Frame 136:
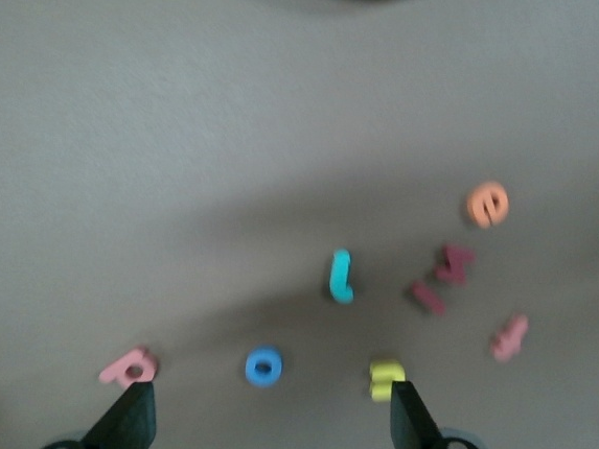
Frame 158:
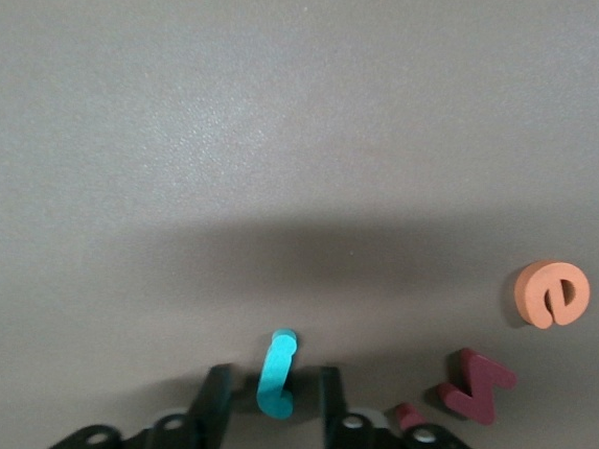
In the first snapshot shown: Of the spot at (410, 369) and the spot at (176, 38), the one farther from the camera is the spot at (410, 369).
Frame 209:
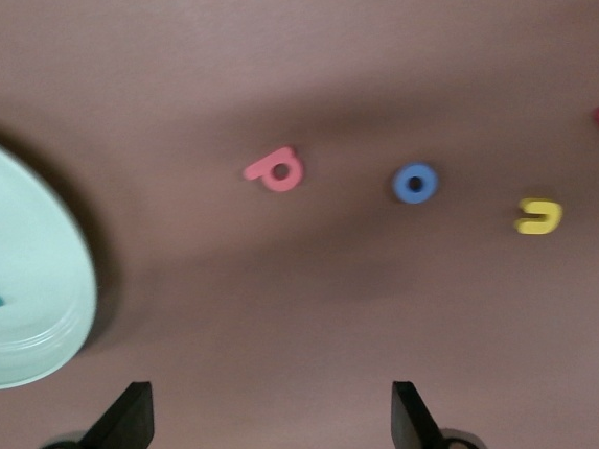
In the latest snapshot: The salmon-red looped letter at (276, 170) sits 10.0 inches from the camera.
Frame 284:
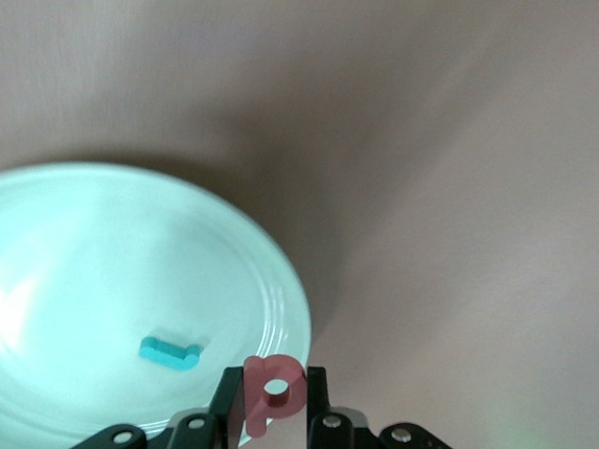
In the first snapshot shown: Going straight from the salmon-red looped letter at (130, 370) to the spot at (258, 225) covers 5.1 inches.
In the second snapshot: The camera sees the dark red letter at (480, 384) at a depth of 6.1 inches.
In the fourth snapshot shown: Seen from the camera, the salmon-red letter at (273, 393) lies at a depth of 6.0 inches.
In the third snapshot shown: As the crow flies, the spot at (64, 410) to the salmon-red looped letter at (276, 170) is 10.7 inches.
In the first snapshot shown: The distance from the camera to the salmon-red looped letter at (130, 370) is 10.5 inches.
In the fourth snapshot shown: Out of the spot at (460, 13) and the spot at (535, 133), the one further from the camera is the spot at (535, 133).
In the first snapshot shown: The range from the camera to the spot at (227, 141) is 9.9 inches.
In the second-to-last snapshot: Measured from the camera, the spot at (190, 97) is 9.3 inches away.
